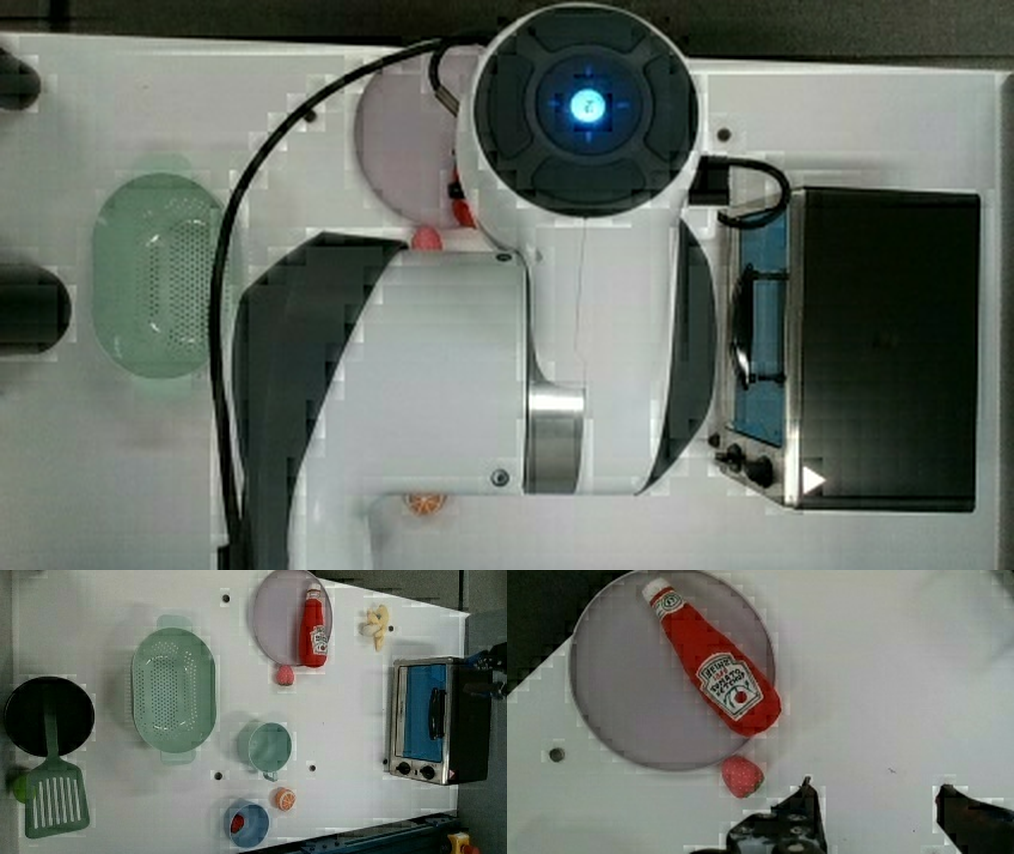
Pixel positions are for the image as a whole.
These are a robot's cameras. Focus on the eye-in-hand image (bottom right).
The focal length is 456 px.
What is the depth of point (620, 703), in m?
0.544
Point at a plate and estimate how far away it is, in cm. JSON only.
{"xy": [619, 705], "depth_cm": 54.4}
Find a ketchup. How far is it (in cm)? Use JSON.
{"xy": [715, 672], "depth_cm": 48.8}
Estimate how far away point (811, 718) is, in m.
0.559
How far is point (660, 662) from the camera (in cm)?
55.1
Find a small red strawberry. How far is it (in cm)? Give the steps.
Position in the image: (742, 776)
Opposite edges: (725, 760), (754, 789)
Size in pixels = √((754 - 725)² + (789 - 760)²) = 41 px
Actual size ≈ 4.8 cm
Distance = focal length · actual size / size in pixels = 456 · 4.8 / 41 = 53.4 cm
